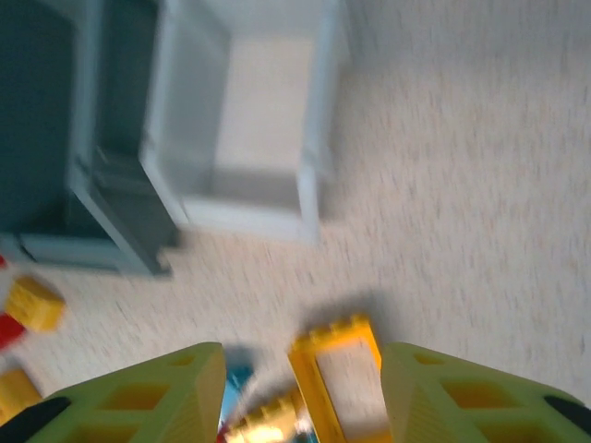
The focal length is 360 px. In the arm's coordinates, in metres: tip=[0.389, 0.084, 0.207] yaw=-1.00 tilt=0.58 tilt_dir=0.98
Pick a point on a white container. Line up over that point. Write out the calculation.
White container: at (236, 152)
Spot straight below the gripper: (364, 285)
Gap right in the picture ≈ -0.105 m
Gap up in the picture ≈ 0.112 m
Picture right, in the arm's axes = (cos(yaw), sin(yaw)) = (cos(-1.00), sin(-1.00)) = (0.540, -0.841)
Picture up, in the arm's axes = (-sin(yaw), cos(yaw)) = (0.841, 0.540)
Move = gap right × picture right + gap up × picture up = -0.105 × (0.540, -0.841) + 0.112 × (0.841, 0.540) = (0.037, 0.149) m
New position = tip + move = (0.389, 0.084) + (0.037, 0.149) = (0.426, 0.233) m
Distance to move = √(0.037² + 0.149²) = 0.154 m
Lined up to begin with (within 0.02 m)? 0.154 ≥ 0.02, so no
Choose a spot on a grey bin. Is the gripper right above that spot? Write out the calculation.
Grey bin: at (62, 124)
Spot straight below the gripper: (364, 285)
Gap right in the picture ≈ -0.282 m
Gap up in the picture ≈ 0.150 m
Picture right, in the arm's axes = (cos(yaw), sin(yaw)) = (cos(-1.00), sin(-1.00)) = (0.540, -0.841)
Picture up, in the arm's axes = (-sin(yaw), cos(yaw)) = (0.841, 0.540)
Move = gap right × picture right + gap up × picture up = -0.282 × (0.540, -0.841) + 0.150 × (0.841, 0.540) = (-0.026, 0.318) m
New position = tip + move = (0.389, 0.084) + (-0.026, 0.318) = (0.363, 0.402) m
Distance to move = √((-0.026)² + 0.318²) = 0.319 m
Lined up (within 0.02 m)? 0.319 ≥ 0.02, so no
